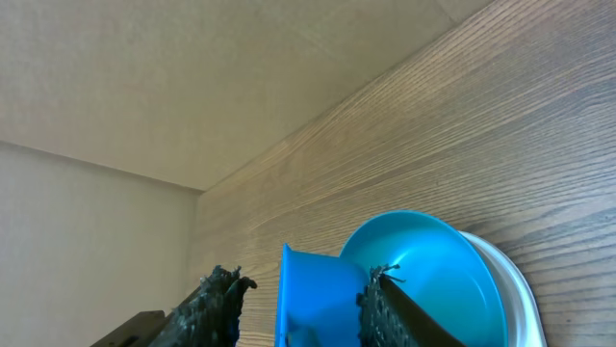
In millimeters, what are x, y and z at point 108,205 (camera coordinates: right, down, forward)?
(-538, 93, 847)

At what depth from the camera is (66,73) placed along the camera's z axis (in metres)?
0.495

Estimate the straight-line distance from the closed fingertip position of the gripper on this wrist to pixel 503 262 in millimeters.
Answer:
258

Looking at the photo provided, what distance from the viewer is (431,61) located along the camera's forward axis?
42.2 centimetres

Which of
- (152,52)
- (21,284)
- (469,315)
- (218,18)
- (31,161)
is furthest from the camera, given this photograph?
(31,161)

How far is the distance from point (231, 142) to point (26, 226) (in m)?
0.532

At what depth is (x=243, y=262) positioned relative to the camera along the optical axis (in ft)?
2.237

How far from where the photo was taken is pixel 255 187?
0.723m

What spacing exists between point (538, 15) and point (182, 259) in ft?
3.187

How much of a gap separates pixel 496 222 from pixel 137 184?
2.982 feet

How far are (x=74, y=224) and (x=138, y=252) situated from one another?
0.171 m

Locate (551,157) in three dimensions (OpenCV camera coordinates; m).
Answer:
(0.229, -0.013, 0.288)

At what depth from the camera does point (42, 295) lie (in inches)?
28.56

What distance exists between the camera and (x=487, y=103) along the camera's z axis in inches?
13.69

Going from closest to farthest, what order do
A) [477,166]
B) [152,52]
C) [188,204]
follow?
[477,166] < [152,52] < [188,204]

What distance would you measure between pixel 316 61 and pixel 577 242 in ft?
1.233

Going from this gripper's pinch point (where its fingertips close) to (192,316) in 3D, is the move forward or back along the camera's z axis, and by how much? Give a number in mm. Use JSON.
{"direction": "back", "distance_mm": 32}

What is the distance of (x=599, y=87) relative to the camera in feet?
0.898

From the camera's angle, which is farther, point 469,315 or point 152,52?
point 152,52

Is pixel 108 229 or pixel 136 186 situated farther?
pixel 136 186

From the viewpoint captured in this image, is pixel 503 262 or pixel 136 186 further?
pixel 136 186

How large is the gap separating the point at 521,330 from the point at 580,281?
65 millimetres

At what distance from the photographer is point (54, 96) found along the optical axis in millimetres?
548

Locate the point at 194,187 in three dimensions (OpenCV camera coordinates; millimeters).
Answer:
(-334, 48, 943)

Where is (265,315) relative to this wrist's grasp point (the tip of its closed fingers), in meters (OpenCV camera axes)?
(-0.073, 0.229, 0.476)

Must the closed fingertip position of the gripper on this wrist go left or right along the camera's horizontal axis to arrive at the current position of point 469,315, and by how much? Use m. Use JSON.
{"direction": "right", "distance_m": 0.145}

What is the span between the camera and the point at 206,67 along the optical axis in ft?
1.583
